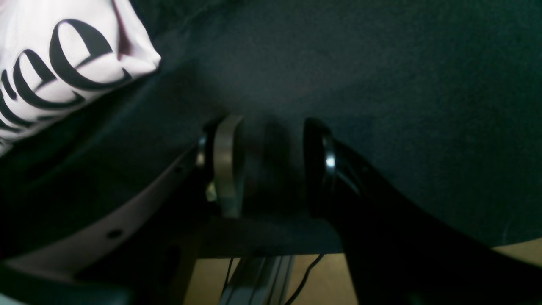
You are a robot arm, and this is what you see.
### What distance separates the spot at column 488, row 95 from the spot at column 282, row 168?
Options: 13 centimeters | 23 centimeters
13 centimeters

### What distance separates the spot at column 115, row 25 from the spot at column 208, row 39?
Options: 6 centimeters | 16 centimeters | 4 centimeters | 10 centimeters
6 centimeters

### What distance separates the spot at column 415, row 70 from the spot at column 221, row 67?
Options: 19 centimeters | 12 centimeters | 29 centimeters | 8 centimeters
12 centimeters

### Estimate the depth separation of the spot at column 221, row 67 relative to the spot at column 415, row 70. Measure in centimeters. A rough figure will do.
3 centimeters.

### Is the spot at column 488, row 95 more than 30 centimeters from where the picture was taken?
Options: No | Yes
No

### Tell me the distance from the viewpoint to the spot at column 115, row 25.
Options: 50 centimeters | 16 centimeters | 34 centimeters | 23 centimeters
16 centimeters

